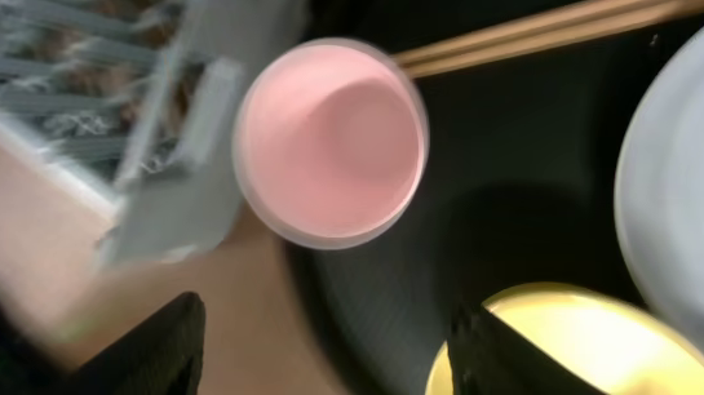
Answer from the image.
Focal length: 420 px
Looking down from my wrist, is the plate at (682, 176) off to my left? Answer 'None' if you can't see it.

no

